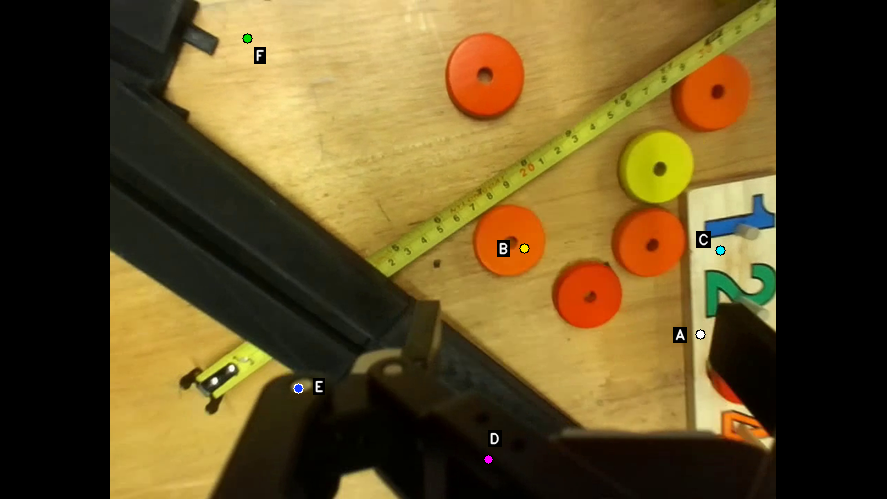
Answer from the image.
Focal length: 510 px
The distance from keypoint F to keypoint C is 25.3 cm.
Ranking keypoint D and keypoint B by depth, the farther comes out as keypoint B.
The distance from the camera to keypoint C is 25.8 cm.
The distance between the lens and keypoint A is 27.2 cm.
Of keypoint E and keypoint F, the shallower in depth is keypoint E.
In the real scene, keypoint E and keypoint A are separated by 23.9 cm, point to point.
